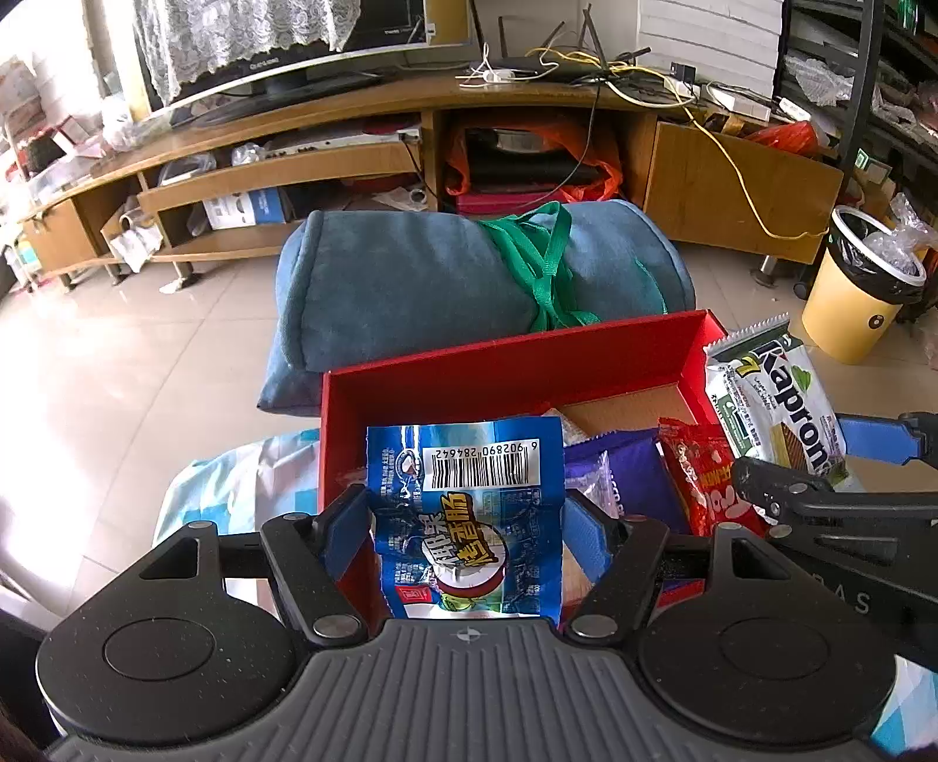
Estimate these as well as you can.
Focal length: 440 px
**Edge to edge, how wide is the barcode at (503,464)?**
1.4 centimeters

**Between the green strap at (532,249) and the barcode at (503,464), what's closest to the camera?
A: the barcode
B: the green strap**
A

**How long is the barcode at (503,464) please?
A: 15.0 centimeters
B: 3.8 centimeters
C: 7.5 centimeters
D: 29.9 centimeters**
B

**Please compute the straight-line distance between the green strap at (532,249) and the barcode at (503,464).
A: 27.3 centimeters
B: 46.2 centimeters**
A

